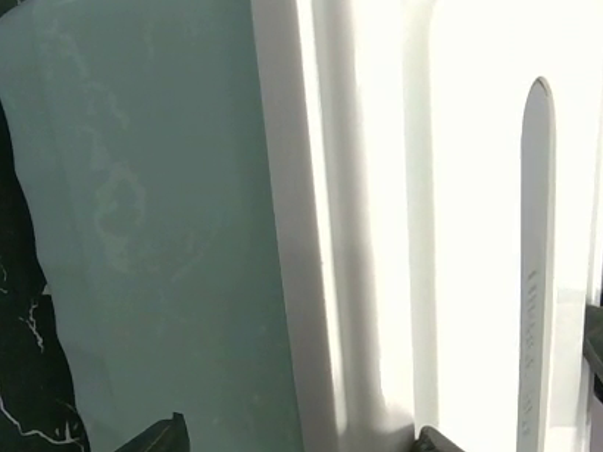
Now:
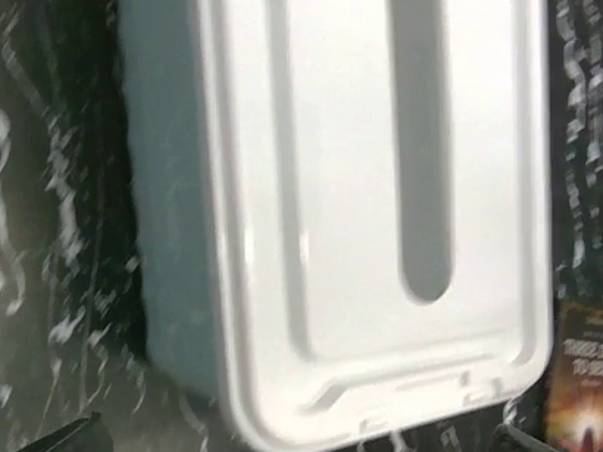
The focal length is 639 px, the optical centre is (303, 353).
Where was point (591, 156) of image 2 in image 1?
hidden
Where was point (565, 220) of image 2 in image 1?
hidden
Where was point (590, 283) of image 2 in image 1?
hidden
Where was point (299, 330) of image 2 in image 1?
out of view
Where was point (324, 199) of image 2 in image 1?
out of view
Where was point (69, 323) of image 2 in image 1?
out of view
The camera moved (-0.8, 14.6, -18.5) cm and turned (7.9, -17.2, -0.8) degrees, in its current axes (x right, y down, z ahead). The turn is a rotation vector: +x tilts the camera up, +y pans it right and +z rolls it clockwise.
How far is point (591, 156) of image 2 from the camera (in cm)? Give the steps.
Same point in image 1: hidden, so can't triangulate
Estimated depth ~ 67.0 cm
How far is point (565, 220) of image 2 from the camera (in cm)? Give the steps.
Same point in image 1: hidden, so can't triangulate
Estimated depth ~ 64.7 cm
